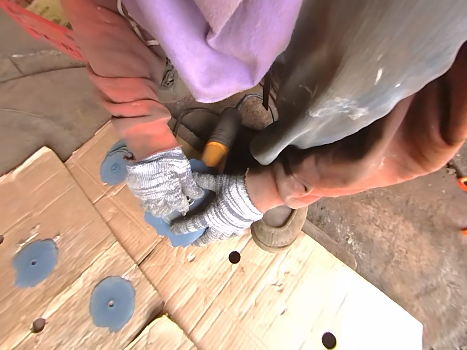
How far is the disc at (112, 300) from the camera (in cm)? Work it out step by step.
Edge pixels: (112, 276), (112, 331)
Real size: about 10.9 cm
Apparent size = 331 - 276 = 55 px
Focal length: about 200 px
Depth = focal length * real size / apparent size = 200 * 10.9 / 55 = 39.6 cm
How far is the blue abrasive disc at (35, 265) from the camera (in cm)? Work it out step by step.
Edge pixels: (35, 240), (35, 285)
Real size: about 9.4 cm
Apparent size = 285 - 240 = 45 px
Depth = focal length * real size / apparent size = 200 * 9.4 / 45 = 41.8 cm
